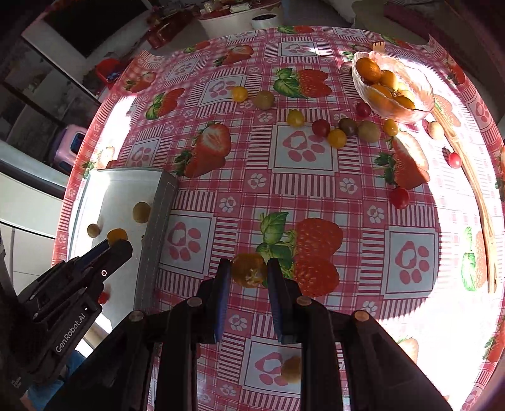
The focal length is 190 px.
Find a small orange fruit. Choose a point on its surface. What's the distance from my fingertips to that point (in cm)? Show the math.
Where the fingertips would meet: at (249, 269), depth ≈ 12.9 cm
Small orange fruit: at (248, 269), depth ≈ 11.0 cm
Forward = object depth - fingertip depth = 11.0 - 12.9 = -1.9 cm
Right of the fingertips ≈ 0.0 cm
Down from the fingertips ≈ -0.5 cm
Total distance = √(forward² + right² + down²) = √((-1.9)² + 0.0² + (-0.5)²) = 2.0 cm
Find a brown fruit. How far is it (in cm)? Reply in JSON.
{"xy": [291, 369], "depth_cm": 13.1}
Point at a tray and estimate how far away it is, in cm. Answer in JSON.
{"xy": [123, 183], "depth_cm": 26.6}
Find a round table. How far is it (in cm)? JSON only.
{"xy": [303, 196], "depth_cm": 18.7}
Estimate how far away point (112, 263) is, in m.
0.13
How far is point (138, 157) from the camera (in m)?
0.28
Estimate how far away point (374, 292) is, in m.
0.14
